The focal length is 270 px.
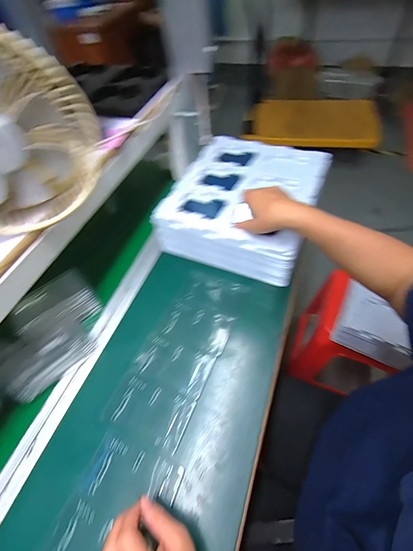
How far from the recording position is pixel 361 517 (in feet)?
0.738

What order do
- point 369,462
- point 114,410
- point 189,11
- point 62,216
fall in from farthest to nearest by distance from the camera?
point 189,11 → point 114,410 → point 62,216 → point 369,462

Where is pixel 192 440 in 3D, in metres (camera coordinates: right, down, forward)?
(-0.020, 0.241, 0.401)

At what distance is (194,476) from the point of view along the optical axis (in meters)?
0.376

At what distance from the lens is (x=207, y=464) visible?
1.257ft

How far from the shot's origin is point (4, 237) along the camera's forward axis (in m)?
0.335

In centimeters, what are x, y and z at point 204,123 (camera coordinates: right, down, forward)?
(-0.6, -37.5, 67.7)

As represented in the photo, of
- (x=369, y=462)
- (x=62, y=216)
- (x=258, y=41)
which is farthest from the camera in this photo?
(x=258, y=41)

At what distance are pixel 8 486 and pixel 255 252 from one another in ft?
1.677

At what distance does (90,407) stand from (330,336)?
0.595 m

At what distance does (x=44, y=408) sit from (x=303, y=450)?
1.509 ft

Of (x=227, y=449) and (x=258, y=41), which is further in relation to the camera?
(x=258, y=41)

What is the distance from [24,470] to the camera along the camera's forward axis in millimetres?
399

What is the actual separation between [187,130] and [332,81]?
6.543 ft

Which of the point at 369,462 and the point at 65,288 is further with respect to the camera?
the point at 65,288

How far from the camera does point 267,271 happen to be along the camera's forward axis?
0.524m

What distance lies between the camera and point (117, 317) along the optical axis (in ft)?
1.754

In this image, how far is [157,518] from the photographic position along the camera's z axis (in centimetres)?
31.1

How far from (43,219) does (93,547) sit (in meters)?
0.414

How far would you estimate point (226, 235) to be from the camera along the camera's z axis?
0.505 meters

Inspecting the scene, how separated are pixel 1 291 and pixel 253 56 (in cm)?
216.8

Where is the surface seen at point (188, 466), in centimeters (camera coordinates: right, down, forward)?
(-2.6, 26.8, 38.4)

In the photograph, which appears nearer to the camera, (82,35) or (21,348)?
(21,348)
